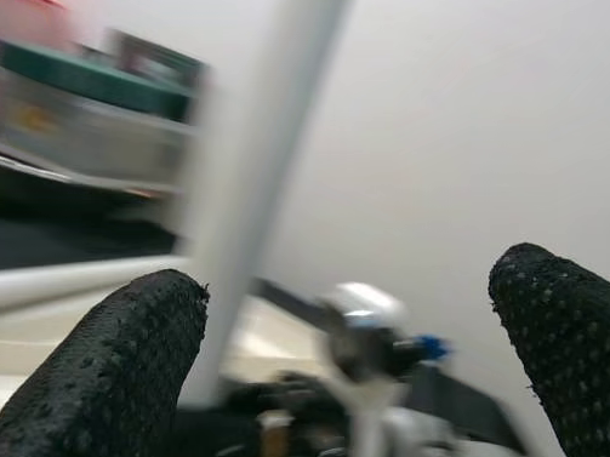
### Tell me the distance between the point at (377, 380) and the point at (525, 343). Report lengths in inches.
6in

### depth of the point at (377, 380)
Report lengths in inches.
10in

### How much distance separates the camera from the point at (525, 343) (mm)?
88mm

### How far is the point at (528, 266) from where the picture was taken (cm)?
9cm

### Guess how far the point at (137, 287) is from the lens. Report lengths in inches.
3in

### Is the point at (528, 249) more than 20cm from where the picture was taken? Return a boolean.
false

